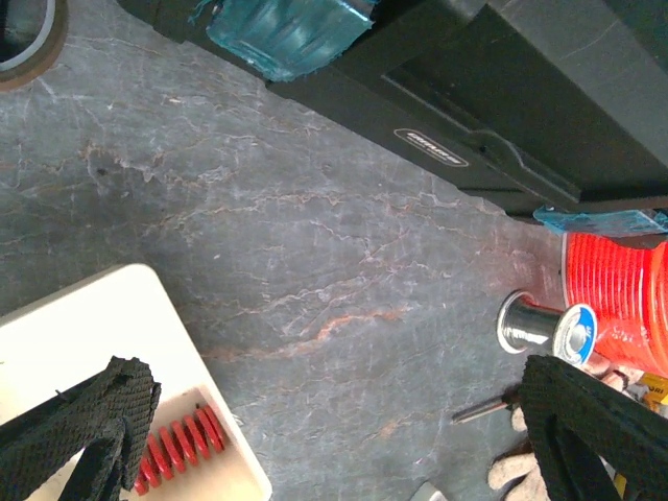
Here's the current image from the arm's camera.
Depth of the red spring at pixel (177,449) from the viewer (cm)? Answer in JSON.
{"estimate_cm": 24.1}
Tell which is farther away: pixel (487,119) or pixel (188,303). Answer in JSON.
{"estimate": "pixel (188,303)"}
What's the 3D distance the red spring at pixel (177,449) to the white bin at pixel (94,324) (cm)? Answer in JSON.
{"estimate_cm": 8.9}
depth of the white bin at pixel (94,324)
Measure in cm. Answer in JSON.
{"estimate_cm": 22.7}
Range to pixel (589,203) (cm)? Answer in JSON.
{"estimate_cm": 25.9}
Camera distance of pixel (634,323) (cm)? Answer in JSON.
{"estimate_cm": 41.0}
